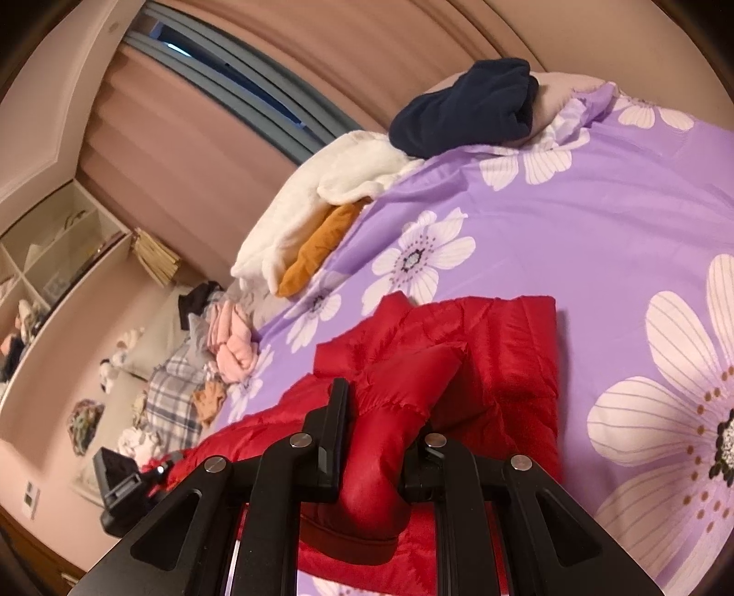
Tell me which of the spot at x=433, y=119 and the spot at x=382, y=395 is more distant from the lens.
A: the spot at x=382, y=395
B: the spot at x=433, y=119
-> B: the spot at x=433, y=119
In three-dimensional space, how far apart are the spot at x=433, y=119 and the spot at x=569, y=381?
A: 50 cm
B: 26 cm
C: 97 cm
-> A: 50 cm
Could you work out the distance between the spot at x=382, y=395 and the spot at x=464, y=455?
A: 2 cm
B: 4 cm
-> B: 4 cm
